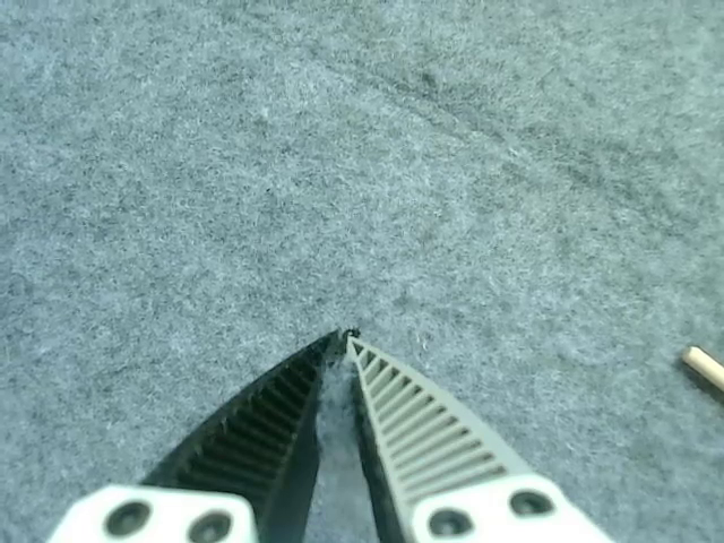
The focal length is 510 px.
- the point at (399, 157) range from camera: 17.8 cm
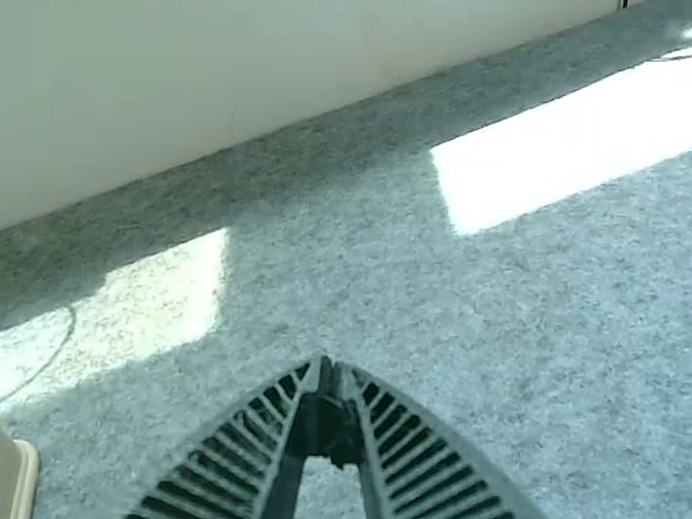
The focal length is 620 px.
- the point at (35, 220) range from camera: 44.4 cm
